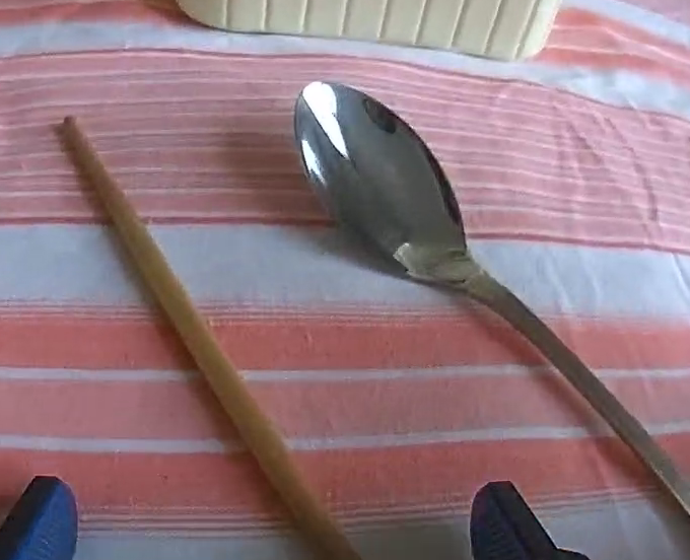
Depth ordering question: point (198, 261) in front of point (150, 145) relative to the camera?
Yes
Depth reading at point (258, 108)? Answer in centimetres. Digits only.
19
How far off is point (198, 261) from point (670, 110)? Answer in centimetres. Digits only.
23
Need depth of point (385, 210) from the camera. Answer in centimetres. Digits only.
16
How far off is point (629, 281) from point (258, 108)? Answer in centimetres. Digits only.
13
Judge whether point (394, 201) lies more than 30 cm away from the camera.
No
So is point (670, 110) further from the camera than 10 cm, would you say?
Yes
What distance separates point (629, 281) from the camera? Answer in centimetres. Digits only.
18
